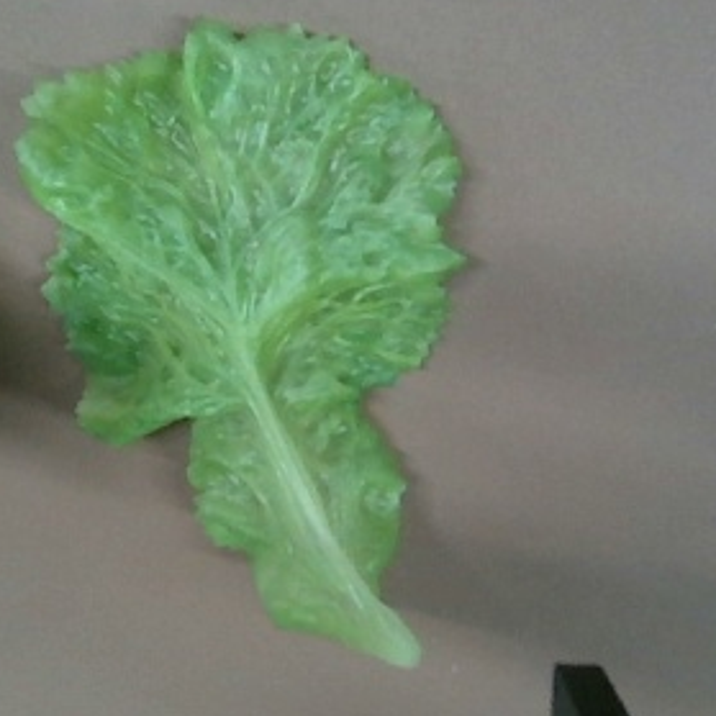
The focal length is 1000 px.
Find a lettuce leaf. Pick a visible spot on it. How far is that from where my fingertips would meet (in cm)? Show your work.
Where the fingertips would meet: pixel (269, 687), depth ≈ 16.4 cm
Lettuce leaf: pixel (245, 191), depth ≈ 25.7 cm
Ahead = object depth - fingertip depth = 25.7 - 16.4 = 9.3 cm
Right of the fingertips ≈ -1.2 cm
Down from the fingertips ≈ -9.4 cm
Total distance = sqrt(ahead^2 + right^2 + down^2) = sqrt(9.3^2 + (-1.2)^2 + (-9.4)^2) = 13.3 cm
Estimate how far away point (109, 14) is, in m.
0.26
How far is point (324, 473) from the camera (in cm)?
27.0
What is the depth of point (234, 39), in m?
0.25
